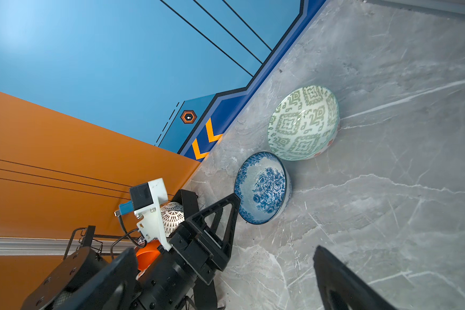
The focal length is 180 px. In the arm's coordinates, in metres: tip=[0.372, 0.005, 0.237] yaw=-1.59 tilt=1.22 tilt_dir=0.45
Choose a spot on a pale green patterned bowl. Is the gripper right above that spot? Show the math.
Pale green patterned bowl: pixel (304, 127)
Going straight down, the gripper lands at: (365, 259)
Error right in the image ≈ -0.024 m
Error up in the image ≈ 0.201 m
Image right, in the arm's axes = (cos(yaw), sin(yaw)) = (cos(-1.59), sin(-1.59)) = (-0.019, -1.000)
Image up, in the arm's axes = (-sin(yaw), cos(yaw)) = (1.000, -0.019)
Move = error right × image right + error up × image up = -0.024 × (-0.019, -1.000) + 0.201 × (1.000, -0.019) = (0.201, 0.020) m
Goal = tip + move = (0.372, 0.005) + (0.201, 0.020) = (0.573, 0.025) m
Distance to move = √(0.201² + 0.020²) = 0.202 m
Lined up (within 0.02 m)? 0.202 ≥ 0.02, so no
